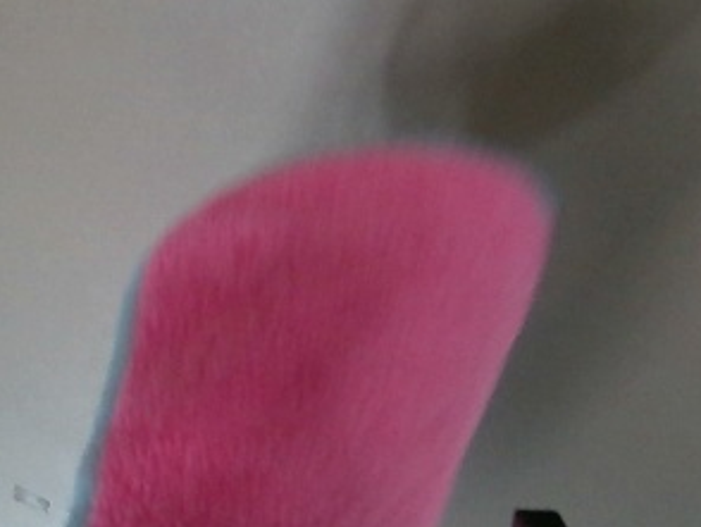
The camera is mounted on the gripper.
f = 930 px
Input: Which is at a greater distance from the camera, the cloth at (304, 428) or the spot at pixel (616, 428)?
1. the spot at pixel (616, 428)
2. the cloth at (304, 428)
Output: 1.
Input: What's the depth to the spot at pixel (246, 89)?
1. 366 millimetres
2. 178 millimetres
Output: 1.
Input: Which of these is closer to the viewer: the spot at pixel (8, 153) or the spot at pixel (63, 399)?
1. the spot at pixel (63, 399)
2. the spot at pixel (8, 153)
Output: 2.
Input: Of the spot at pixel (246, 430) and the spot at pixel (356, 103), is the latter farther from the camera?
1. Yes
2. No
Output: 1.
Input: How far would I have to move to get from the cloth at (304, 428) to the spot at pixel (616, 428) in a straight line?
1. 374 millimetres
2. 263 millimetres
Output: 2.
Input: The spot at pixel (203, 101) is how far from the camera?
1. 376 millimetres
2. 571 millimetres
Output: 1.
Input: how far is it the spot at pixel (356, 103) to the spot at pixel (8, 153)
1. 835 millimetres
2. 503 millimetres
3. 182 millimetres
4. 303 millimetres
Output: 3.
